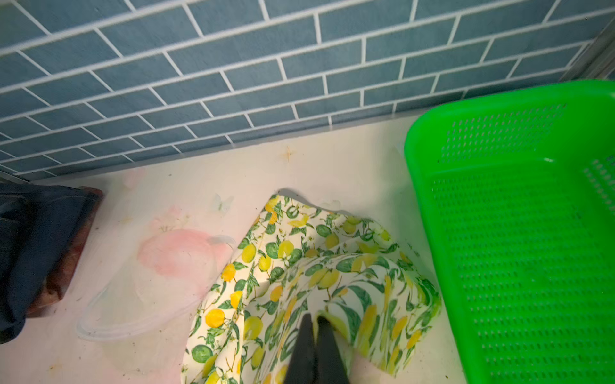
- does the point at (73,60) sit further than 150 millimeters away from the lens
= Yep
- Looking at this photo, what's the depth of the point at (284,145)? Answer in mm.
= 415
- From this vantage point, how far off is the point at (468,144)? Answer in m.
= 0.301
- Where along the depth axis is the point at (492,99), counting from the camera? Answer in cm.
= 26.1
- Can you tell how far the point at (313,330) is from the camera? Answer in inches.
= 3.2
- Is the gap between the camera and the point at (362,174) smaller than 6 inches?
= Nope
